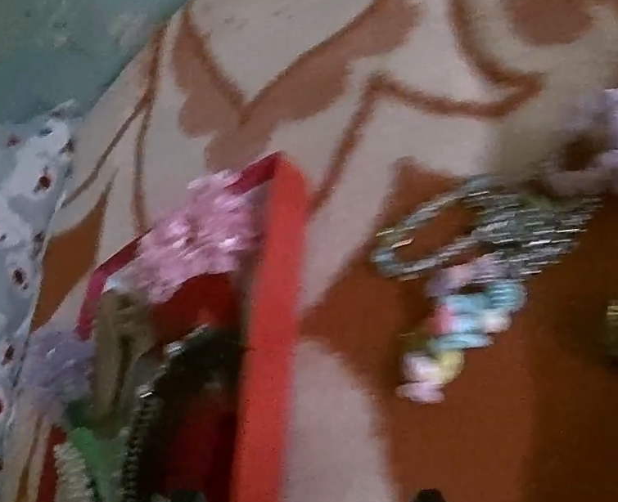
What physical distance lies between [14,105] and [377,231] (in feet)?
1.891

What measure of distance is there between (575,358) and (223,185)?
0.201m

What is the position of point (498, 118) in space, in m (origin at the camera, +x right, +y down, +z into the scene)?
(0.096, -0.072, 0.243)

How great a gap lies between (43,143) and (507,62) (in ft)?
1.784

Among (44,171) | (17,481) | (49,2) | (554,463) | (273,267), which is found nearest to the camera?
(554,463)

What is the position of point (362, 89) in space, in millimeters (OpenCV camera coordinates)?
(33, -103, 306)

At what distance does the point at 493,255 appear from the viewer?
203 mm

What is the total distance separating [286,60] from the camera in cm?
36.8

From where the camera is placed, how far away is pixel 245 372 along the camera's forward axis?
0.201 meters

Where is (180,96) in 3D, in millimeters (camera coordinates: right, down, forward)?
(-117, -149, 451)

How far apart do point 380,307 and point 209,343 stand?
8.4 centimetres

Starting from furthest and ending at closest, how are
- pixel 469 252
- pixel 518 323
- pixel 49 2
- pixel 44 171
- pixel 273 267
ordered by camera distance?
pixel 44 171, pixel 49 2, pixel 273 267, pixel 469 252, pixel 518 323

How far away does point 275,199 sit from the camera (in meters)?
0.259

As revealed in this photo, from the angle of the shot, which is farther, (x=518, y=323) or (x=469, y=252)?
(x=469, y=252)

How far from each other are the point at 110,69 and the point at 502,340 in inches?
20.97

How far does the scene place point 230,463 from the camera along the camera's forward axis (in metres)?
0.208

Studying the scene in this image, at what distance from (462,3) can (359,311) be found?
8.45 inches

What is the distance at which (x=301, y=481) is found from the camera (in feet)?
0.639

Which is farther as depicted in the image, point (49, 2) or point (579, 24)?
point (49, 2)

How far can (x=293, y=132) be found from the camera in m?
0.329

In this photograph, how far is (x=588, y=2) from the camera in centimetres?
22.3

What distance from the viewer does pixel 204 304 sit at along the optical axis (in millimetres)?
264

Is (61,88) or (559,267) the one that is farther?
(61,88)
